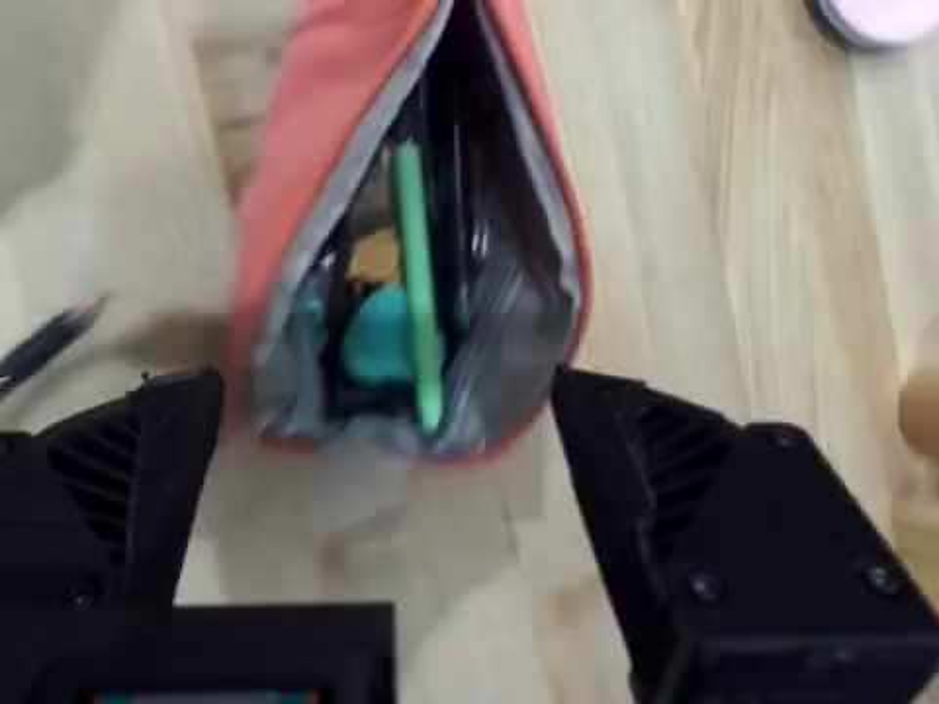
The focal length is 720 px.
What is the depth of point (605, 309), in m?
0.345
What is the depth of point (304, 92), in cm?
26.0
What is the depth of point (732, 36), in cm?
35.0
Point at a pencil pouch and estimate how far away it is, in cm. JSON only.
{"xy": [407, 163], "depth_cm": 27.7}
